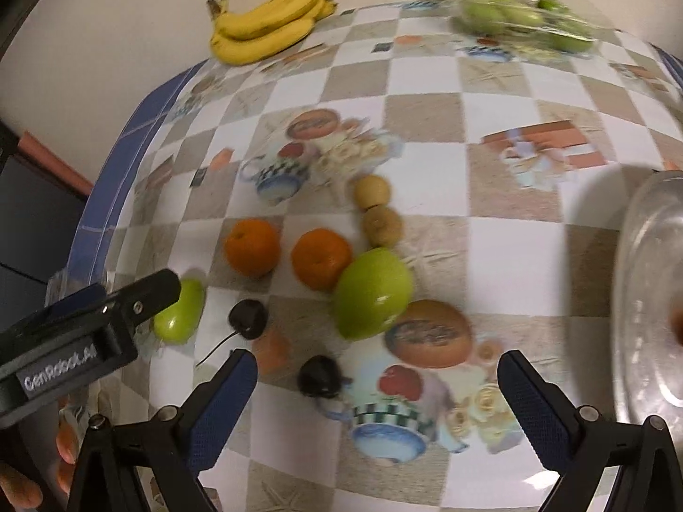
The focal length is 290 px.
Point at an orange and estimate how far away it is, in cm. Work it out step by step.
Pixel: (322, 253)
Edge pixels: (303, 283), (336, 233)
Size in pixels = √((336 - 303)² + (283 - 233)²) = 60 px
True size ≈ 3.5 cm
Distance from the camera = focal length · true size / size in pixels = 290 · 3.5 / 60 = 16.9 cm
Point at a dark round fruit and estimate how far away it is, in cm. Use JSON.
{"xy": [320, 376], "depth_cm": 14.9}
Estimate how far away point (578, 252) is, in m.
0.15
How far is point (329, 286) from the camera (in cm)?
16.7
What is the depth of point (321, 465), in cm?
15.1
